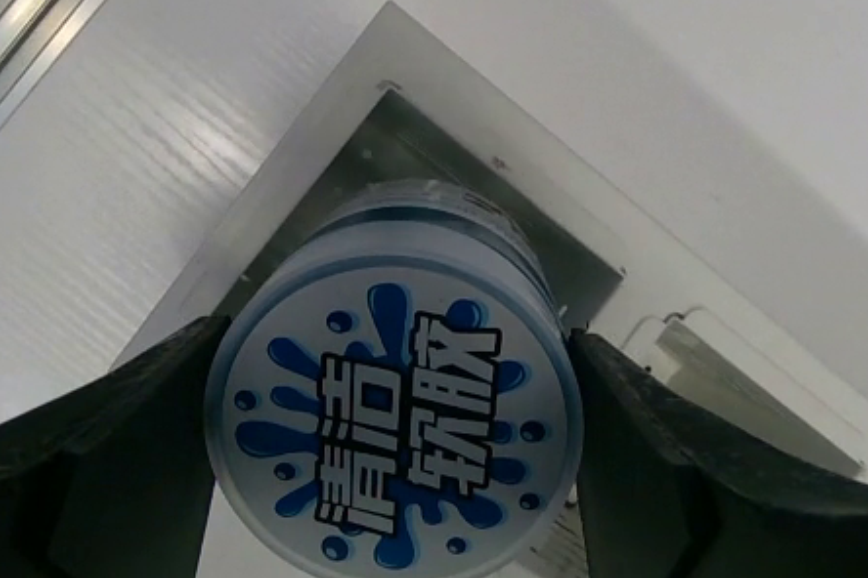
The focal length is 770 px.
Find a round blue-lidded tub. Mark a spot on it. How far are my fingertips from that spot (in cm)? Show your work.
Where the fingertips would meet: pixel (397, 343), depth ≈ 14.9 cm
Round blue-lidded tub: pixel (395, 434), depth ≈ 12.3 cm
Forward = object depth - fingertip depth = 12.3 - 14.9 = -2.6 cm
Right of the fingertips ≈ 0.1 cm
Down from the fingertips ≈ 1.2 cm
Straight-line distance = √(forward² + right² + down²) = √((-2.6)² + 0.1² + 1.2²) = 2.9 cm
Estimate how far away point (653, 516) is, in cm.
8.7
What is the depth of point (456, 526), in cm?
12.7
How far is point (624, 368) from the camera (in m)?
0.117
